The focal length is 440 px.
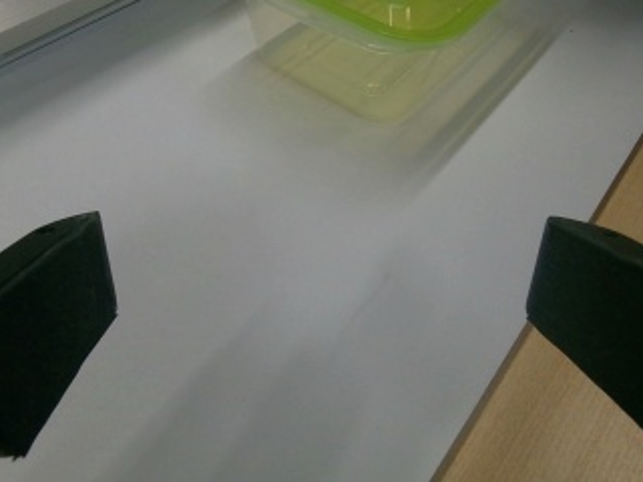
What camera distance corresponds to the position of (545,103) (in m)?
0.216

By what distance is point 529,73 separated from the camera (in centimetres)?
22.8

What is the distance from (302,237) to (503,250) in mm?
75

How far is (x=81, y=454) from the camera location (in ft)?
0.380

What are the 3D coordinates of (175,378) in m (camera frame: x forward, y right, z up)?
(0.130, -0.044, -0.042)

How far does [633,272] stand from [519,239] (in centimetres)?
10.2

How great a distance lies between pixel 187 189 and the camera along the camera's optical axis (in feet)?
0.557

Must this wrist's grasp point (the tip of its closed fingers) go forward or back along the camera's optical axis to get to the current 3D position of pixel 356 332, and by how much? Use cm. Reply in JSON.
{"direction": "forward", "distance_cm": 3.1}

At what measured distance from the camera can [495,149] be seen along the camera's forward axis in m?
0.196

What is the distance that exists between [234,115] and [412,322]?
0.119 m

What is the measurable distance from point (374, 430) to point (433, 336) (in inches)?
1.43

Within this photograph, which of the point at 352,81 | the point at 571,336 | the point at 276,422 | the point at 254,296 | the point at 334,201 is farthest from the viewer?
the point at 352,81

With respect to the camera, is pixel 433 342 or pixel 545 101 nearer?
pixel 433 342

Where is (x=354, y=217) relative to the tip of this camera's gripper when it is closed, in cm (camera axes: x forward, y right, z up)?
(5.7, 1.0, 1.1)

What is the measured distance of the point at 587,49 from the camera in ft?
0.800

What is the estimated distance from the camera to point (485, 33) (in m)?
0.245

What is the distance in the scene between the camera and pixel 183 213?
0.537 ft

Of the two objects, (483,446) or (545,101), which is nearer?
(483,446)

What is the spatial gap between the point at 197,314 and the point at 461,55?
18.9 cm

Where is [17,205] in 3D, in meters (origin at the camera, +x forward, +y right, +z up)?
(0.159, -0.117, 0.014)

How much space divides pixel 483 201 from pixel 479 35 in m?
0.118

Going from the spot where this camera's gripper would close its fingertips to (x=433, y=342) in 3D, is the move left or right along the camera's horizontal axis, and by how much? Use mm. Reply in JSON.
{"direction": "right", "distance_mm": 34}

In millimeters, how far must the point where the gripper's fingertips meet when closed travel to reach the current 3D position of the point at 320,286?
42

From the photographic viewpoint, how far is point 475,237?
168 mm

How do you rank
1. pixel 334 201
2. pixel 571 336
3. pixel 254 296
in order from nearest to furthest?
pixel 571 336 → pixel 254 296 → pixel 334 201

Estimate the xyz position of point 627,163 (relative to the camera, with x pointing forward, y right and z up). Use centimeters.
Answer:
(20.4, 13.7, 3.5)

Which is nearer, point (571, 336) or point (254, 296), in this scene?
point (571, 336)
